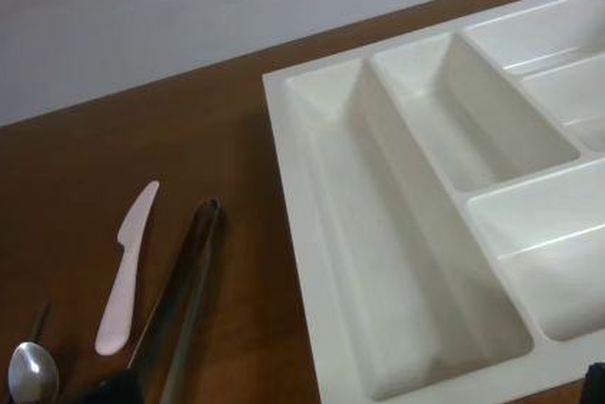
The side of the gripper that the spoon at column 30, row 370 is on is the left.
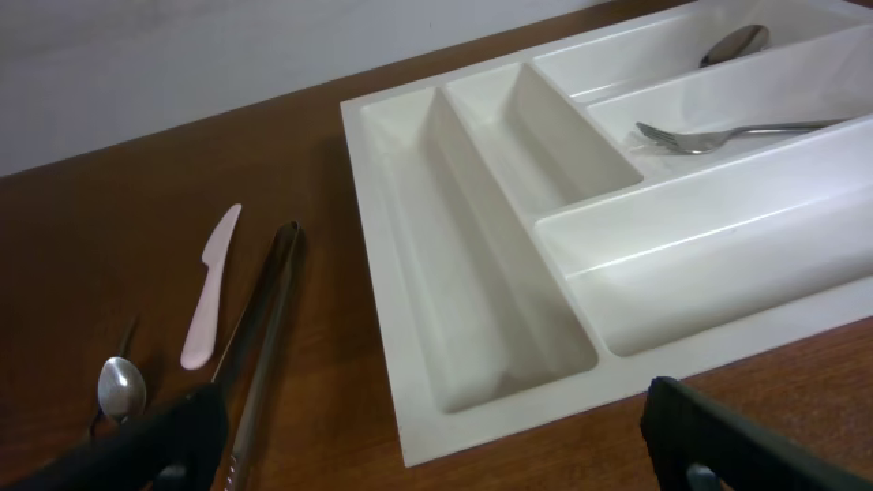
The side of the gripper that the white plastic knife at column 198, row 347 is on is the left.
